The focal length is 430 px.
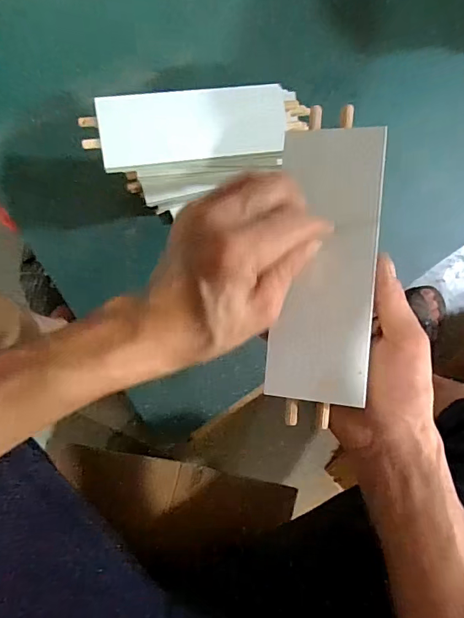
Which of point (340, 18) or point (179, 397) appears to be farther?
point (340, 18)

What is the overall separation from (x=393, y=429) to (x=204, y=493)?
0.240 metres

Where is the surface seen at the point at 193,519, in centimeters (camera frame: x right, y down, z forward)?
(-3.8, 20.8, 42.8)

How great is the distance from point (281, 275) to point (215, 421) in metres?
0.425

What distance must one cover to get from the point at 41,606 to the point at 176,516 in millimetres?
139

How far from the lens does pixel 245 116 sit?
424 millimetres

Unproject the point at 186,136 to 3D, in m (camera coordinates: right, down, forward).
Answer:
(-0.044, -0.166, 0.417)

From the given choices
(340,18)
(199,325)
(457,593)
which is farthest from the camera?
(340,18)

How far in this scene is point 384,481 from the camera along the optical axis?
0.917 ft

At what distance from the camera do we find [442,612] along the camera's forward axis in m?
0.269

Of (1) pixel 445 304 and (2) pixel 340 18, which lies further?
(1) pixel 445 304

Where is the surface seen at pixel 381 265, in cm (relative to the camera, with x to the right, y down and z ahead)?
(9.6, -2.8, 27.7)

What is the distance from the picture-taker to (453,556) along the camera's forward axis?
0.267 m

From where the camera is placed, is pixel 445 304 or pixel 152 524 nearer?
pixel 152 524

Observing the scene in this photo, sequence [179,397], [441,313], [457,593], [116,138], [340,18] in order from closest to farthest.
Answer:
[457,593], [116,138], [179,397], [340,18], [441,313]

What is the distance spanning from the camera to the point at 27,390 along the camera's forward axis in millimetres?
235

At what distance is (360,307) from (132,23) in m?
0.625

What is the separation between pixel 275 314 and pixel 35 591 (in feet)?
0.899

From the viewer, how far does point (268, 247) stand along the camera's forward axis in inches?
8.75

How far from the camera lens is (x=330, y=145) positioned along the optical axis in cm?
27.1

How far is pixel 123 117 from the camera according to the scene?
1.324 ft

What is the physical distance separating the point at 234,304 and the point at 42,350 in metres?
0.111

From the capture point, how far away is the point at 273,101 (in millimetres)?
423
